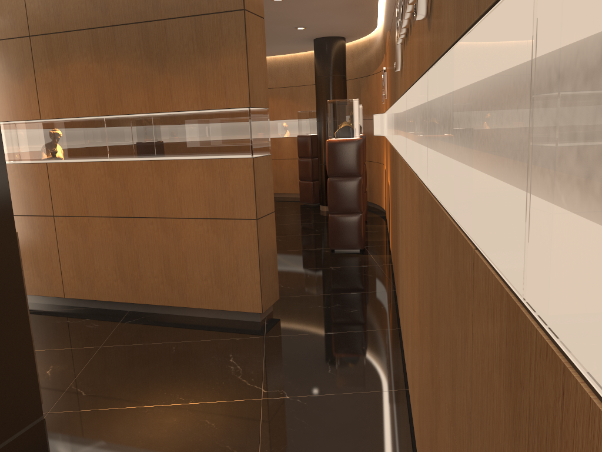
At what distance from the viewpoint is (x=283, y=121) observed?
12381 millimetres

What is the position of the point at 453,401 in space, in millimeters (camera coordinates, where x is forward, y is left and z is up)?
(1269, -371, -427)

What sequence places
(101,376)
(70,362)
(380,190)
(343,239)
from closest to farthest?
(101,376)
(70,362)
(343,239)
(380,190)

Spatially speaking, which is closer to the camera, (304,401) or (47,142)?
(304,401)

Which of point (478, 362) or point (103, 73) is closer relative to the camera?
point (478, 362)

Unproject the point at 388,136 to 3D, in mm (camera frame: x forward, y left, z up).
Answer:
(6775, -1142, 1165)

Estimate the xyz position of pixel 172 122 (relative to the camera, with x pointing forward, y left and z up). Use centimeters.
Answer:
(447, 110, 88)

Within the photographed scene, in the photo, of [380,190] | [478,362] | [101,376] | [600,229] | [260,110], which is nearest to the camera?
[600,229]

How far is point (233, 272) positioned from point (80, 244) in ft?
5.33

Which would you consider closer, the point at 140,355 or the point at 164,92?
the point at 140,355

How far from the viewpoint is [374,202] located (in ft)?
34.3

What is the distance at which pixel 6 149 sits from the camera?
16.7 feet

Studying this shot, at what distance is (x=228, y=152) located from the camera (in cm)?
435

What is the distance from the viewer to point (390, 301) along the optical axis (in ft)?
16.4

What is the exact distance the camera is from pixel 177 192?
15.0 feet

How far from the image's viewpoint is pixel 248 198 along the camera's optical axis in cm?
437

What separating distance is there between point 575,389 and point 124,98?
463cm

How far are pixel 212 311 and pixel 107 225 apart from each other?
1.28 m

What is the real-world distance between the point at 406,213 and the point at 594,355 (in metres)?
2.67

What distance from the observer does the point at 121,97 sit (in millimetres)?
4571

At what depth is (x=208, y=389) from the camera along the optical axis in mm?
3451

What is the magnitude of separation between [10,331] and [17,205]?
14.5 feet

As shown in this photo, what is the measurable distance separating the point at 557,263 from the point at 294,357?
11.4 feet
